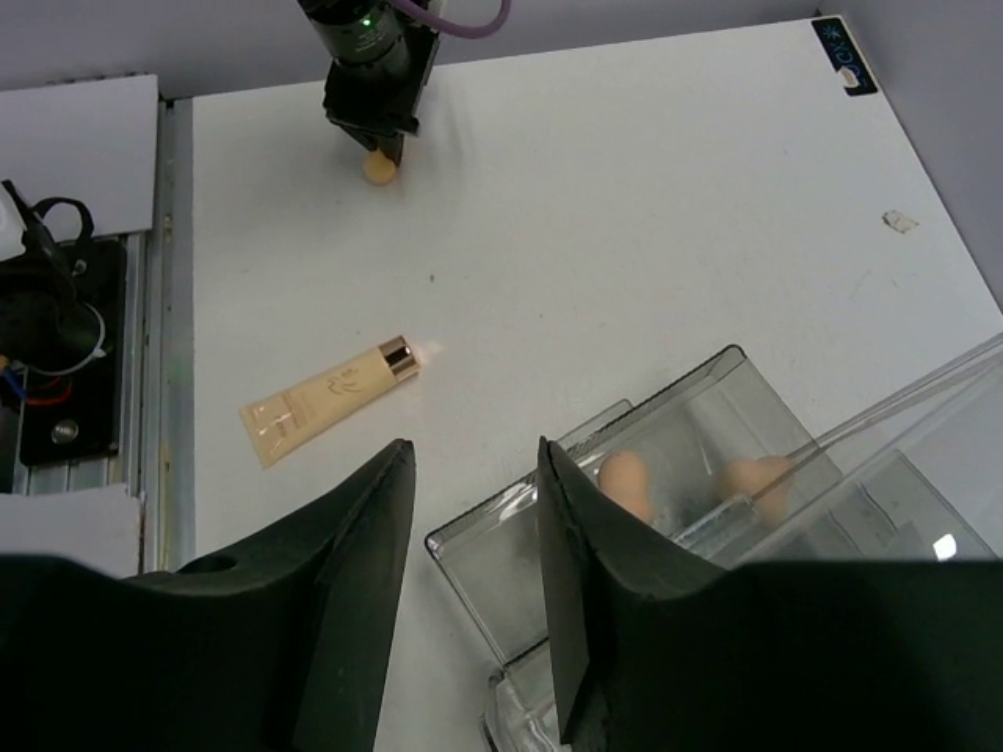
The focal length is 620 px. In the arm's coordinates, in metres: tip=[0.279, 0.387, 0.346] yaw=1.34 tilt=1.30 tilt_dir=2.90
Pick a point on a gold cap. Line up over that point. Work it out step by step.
Gold cap: pixel (395, 351)
Where the gripper would land: (477, 588)
Gap right in the image ≈ -0.068 m
Gap up in the image ≈ 0.174 m
Image right, in the arm's axes = (cos(yaw), sin(yaw)) = (cos(1.34), sin(1.34)) = (0.229, 0.973)
Image up, in the arm's axes = (-sin(yaw), cos(yaw)) = (-0.973, 0.229)
Move = gap right × image right + gap up × image up = -0.068 × (0.229, 0.973) + 0.174 × (-0.973, 0.229) = (-0.185, -0.026) m
Target = tip + move = (0.279, 0.387) + (-0.185, -0.026) = (0.094, 0.361) m
Length of the move = √((-0.185)² + (-0.026)²) = 0.187 m
Lined up to begin with (within 0.02 m)? 0.187 ≥ 0.02, so no
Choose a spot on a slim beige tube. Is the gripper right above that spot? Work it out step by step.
Slim beige tube: pixel (284, 422)
Where the gripper would land: (477, 588)
Gap right in the image ≈ -0.154 m
Gap up in the image ≈ 0.121 m
Image right, in the arm's axes = (cos(yaw), sin(yaw)) = (cos(1.34), sin(1.34)) = (0.229, 0.973)
Image up, in the arm's axes = (-sin(yaw), cos(yaw)) = (-0.973, 0.229)
Move = gap right × image right + gap up × image up = -0.154 × (0.229, 0.973) + 0.121 × (-0.973, 0.229) = (-0.153, -0.122) m
Target = tip + move = (0.279, 0.387) + (-0.153, -0.122) = (0.126, 0.265) m
Length of the move = √((-0.153)² + (-0.122)²) = 0.196 m
Lined up (within 0.02 m)? 0.196 ≥ 0.02, so no
